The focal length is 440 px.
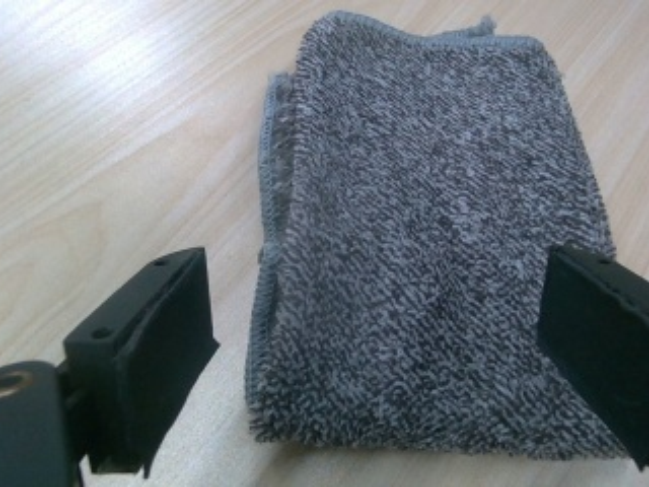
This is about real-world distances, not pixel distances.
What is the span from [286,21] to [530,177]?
0.458 ft

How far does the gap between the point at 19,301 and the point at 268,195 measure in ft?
0.295

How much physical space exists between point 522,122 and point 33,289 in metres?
0.175

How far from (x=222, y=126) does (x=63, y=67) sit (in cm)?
8.3

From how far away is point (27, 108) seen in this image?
18.7cm

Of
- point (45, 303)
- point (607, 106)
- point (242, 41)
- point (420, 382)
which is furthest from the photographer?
point (242, 41)

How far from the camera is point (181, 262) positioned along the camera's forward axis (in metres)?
0.088

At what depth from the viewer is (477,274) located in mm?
124

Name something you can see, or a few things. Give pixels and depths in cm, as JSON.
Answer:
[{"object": "folded grey terry cloth", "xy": [430, 252], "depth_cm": 12.6}]

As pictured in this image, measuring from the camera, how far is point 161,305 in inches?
2.99

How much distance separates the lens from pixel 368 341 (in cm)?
11.8

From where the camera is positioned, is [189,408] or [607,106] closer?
[189,408]

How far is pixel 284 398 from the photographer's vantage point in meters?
0.109

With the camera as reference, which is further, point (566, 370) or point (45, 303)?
point (45, 303)

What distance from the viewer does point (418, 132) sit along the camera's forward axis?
0.149 meters

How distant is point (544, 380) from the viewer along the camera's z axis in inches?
4.45

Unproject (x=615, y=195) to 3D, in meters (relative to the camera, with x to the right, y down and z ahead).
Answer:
(0.109, -0.018, 0.162)

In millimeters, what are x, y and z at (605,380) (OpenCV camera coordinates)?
(48, 23, 73)
